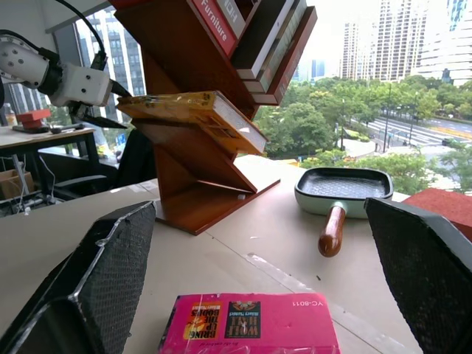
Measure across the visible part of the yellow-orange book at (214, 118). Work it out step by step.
Actual span ≈ 18.4 cm
Endpoints: (146, 95), (263, 135)
Apparent span = sqrt((263 - 146)^2 + (135 - 95)^2) = 124 px
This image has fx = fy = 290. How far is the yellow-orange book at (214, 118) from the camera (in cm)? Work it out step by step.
Depth = focal length * actual span / apparent span = 290 * 18.4 / 124 = 43.0 cm
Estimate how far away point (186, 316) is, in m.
0.262
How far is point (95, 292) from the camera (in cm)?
6.1
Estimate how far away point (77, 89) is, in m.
0.405
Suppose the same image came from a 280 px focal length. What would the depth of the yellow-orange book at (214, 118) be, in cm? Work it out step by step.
Depth = focal length * actual span / apparent span = 280 * 18.4 / 124 = 41.5 cm
